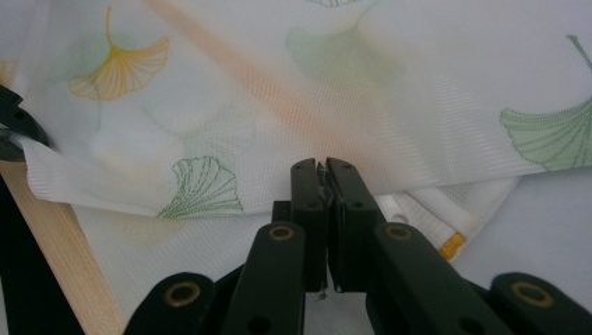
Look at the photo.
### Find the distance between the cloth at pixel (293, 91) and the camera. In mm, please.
About 131 millimetres.

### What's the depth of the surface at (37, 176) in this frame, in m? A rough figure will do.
About 0.11 metres.

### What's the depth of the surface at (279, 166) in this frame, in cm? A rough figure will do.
About 11 centimetres.

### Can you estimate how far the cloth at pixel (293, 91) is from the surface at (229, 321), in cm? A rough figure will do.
About 10 centimetres.

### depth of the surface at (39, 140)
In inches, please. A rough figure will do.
About 5 inches.

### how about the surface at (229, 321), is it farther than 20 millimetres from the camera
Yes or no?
Yes.

